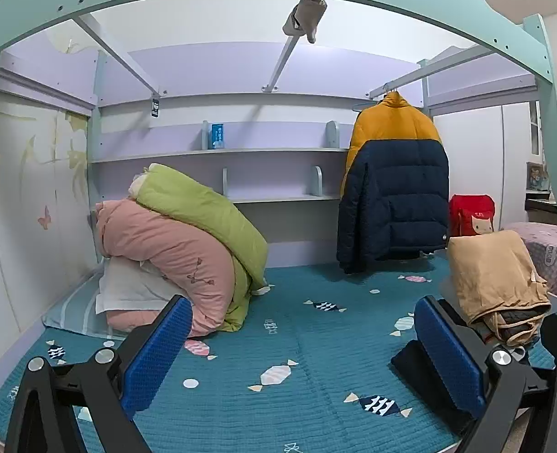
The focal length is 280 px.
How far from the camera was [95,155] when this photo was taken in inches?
47.29

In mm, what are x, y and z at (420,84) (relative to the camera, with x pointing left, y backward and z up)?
(-860, -1393, 878)

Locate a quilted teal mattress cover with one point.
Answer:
[257,408]

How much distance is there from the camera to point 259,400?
0.60 meters

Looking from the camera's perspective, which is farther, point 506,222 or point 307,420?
point 506,222

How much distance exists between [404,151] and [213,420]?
123.9 centimetres

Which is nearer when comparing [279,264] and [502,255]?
[502,255]

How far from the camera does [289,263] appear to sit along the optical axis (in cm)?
154.0

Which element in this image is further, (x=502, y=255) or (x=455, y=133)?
(x=455, y=133)

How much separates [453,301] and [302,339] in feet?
1.65

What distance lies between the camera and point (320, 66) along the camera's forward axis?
129.5cm

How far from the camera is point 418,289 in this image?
1.14 m

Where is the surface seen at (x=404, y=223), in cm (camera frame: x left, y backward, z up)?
(-58.7, -120.9, 1.4)

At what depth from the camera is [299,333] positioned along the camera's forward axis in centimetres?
90.8

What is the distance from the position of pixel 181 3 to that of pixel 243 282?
146.7 centimetres

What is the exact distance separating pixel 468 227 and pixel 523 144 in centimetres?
91.2

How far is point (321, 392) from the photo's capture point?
623 mm

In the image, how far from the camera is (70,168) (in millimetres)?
1007

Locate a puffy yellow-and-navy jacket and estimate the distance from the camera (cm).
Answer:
[394,193], 117.9 cm
